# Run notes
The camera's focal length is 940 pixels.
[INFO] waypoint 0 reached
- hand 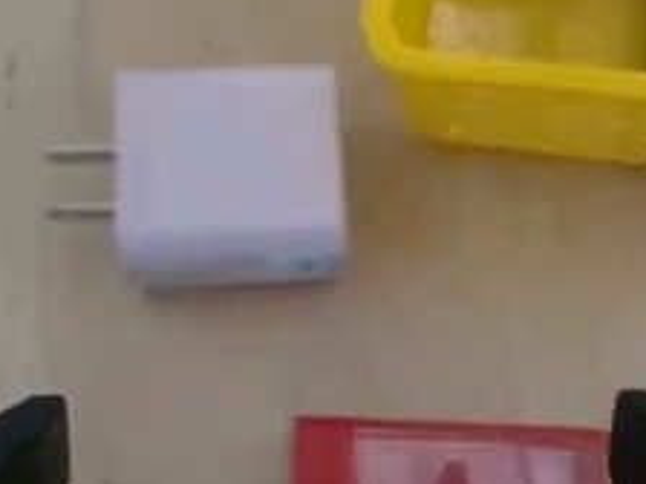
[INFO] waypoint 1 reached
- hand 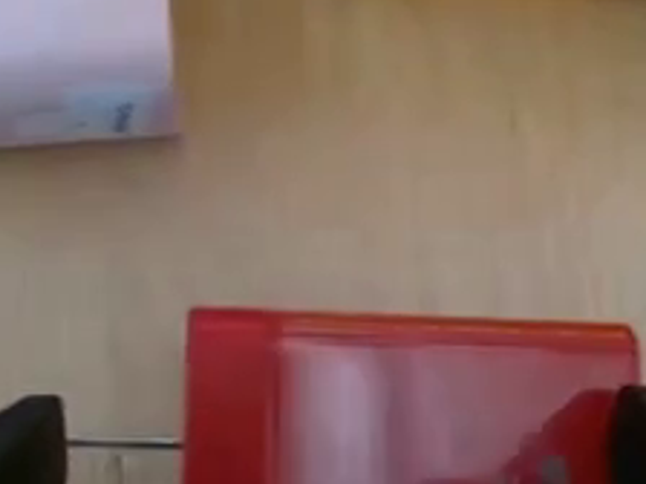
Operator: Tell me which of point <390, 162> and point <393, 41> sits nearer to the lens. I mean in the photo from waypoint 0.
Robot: Point <393, 41>
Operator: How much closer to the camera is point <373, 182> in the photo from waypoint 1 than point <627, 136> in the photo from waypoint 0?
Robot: 4.7 cm
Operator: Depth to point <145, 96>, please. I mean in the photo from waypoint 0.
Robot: 17.8 cm
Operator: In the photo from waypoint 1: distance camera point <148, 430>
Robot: 12.8 cm
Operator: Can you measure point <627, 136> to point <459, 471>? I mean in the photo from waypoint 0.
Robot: 7.3 cm
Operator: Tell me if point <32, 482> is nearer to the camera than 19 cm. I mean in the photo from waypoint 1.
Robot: Yes
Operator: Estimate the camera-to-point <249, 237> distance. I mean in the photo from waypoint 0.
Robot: 17.5 cm
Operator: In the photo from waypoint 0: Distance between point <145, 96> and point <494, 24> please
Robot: 8.4 cm
